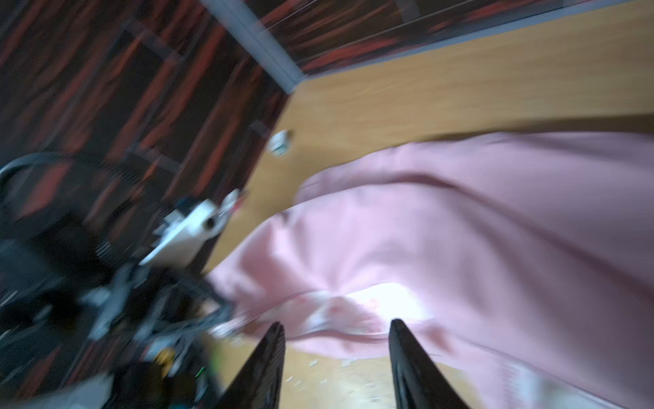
### What advance is still needed to bring the fingertips level with the fabric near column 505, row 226?
A) 0.3 in
B) 1.5 in
C) 0.7 in
D) 3.2 in
D)

### Operator question: is the fabric to the gripper's left in this view?
A) No
B) Yes
A)

